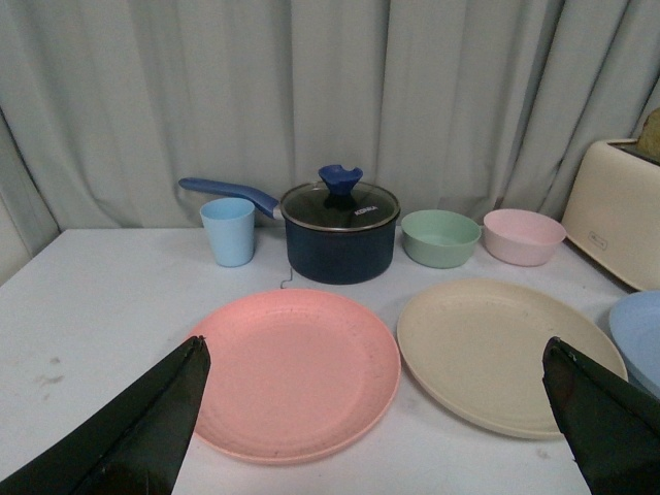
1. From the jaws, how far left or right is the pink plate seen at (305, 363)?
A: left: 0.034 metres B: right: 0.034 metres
A: left: 0.034 metres
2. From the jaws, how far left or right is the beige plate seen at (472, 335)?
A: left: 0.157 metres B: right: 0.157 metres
B: right: 0.157 metres
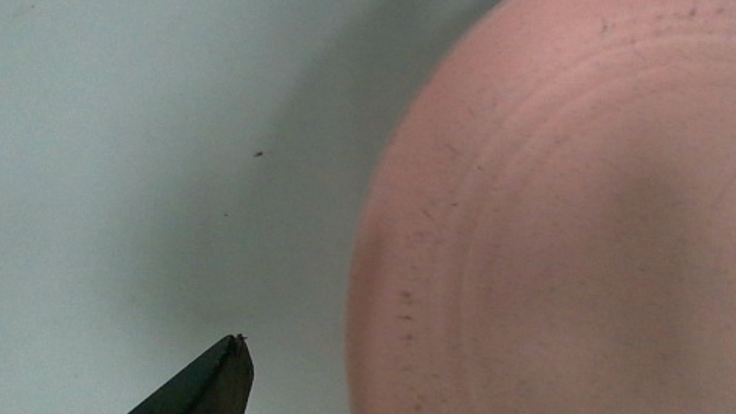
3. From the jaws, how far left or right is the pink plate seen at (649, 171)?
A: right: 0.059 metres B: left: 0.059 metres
A: right: 0.059 metres
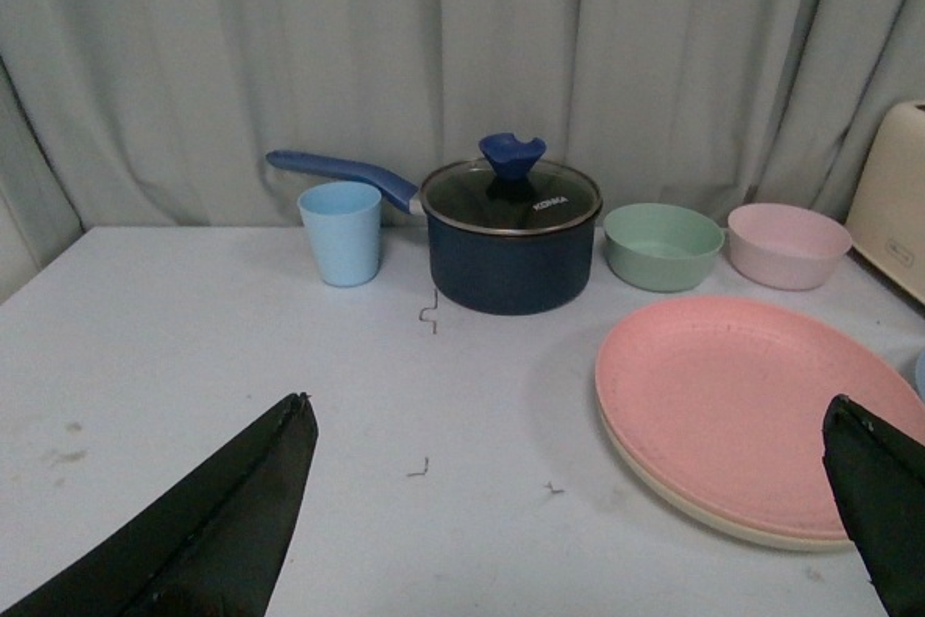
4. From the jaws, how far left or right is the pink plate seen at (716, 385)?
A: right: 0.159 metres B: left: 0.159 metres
A: right: 0.159 metres
